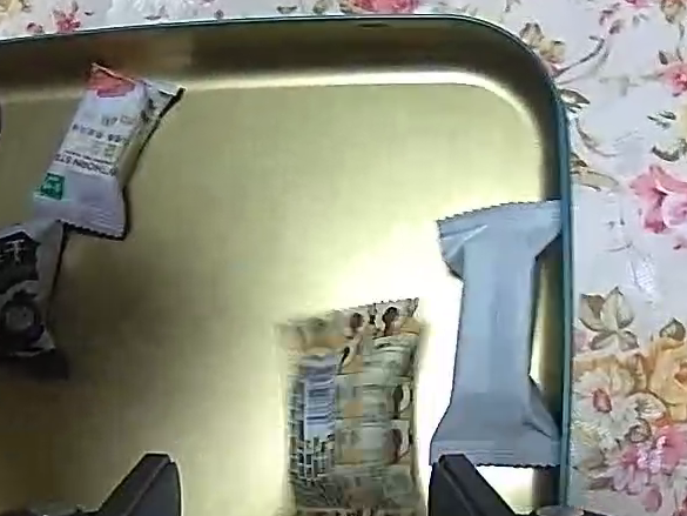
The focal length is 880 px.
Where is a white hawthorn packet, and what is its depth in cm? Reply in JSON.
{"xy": [100, 154], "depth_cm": 30.2}
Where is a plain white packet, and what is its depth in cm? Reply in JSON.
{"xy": [492, 335], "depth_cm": 25.0}
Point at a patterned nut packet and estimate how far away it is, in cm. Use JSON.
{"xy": [354, 414], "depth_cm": 26.7}
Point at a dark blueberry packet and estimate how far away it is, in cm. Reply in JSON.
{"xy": [5, 289], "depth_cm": 29.0}
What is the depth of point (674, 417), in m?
0.252
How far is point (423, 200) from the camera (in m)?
0.285
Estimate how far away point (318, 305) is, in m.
0.286
